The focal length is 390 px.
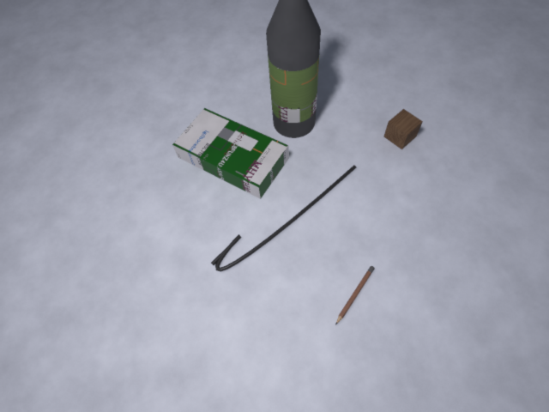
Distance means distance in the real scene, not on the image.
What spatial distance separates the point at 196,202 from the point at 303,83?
9.81 inches

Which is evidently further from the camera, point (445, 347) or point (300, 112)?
point (300, 112)

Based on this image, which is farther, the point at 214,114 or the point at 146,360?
the point at 214,114

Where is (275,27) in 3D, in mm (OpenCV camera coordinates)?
(2, -236, 519)

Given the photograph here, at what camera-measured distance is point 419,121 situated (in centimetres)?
64.3

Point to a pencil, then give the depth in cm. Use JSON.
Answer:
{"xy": [355, 293], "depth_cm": 54.4}

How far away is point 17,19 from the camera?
0.893 meters

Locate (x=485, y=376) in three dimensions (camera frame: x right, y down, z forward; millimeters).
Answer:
(266, 214, 493)

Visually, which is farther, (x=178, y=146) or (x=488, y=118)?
(x=488, y=118)

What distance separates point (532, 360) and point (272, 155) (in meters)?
0.450

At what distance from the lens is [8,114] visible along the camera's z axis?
0.751 m

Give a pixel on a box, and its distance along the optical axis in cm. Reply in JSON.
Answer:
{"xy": [232, 152], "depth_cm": 63.4}

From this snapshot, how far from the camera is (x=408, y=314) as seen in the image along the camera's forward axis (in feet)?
1.751

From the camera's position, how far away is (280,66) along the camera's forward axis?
556 millimetres

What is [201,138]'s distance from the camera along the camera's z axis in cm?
65.1

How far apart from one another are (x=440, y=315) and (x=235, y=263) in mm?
293

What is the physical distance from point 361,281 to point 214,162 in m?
0.290

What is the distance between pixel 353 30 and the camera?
81.7 centimetres

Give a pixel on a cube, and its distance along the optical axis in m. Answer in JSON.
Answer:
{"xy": [402, 129], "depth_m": 0.637}

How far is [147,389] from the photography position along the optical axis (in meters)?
0.505
